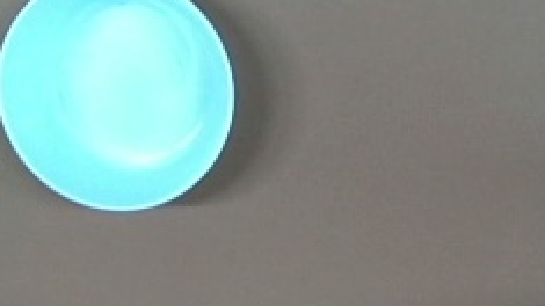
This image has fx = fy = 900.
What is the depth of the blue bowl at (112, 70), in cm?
45.2
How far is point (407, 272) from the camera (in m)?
0.505
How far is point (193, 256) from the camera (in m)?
0.514
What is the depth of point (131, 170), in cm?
49.2
